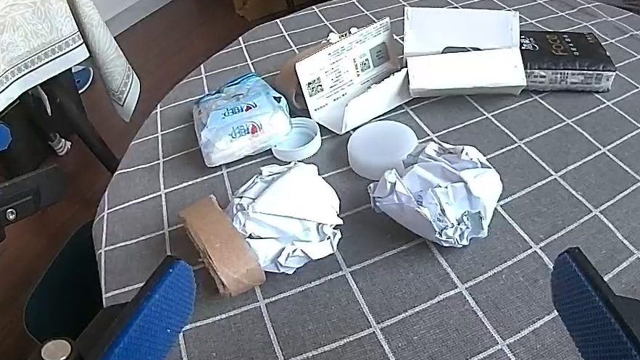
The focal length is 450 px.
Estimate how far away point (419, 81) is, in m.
0.27
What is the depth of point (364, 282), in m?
0.19
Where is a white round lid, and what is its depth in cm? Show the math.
Pixel: (381, 148)
Opposite edges: (348, 163), (414, 131)
Apparent span = √((414 − 348)² + (163 − 131)²) = 73 px
Real span ≈ 4.0 cm
Distance from the camera = focal length × real span / apparent span = 450 × 4.0 / 73 = 24.7 cm
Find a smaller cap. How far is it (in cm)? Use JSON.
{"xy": [296, 138], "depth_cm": 26.6}
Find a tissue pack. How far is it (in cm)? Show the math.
Pixel: (238, 127)
Opposite edges: (195, 136), (286, 100)
Apparent span = √((286 − 195)² + (136 − 100)²) = 98 px
Real span ≈ 5.7 cm
Distance from the camera = focal length × real span / apparent span = 450 × 5.7 / 98 = 26.2 cm
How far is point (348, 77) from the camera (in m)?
0.28
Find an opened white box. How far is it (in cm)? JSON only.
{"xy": [463, 62], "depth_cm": 27.2}
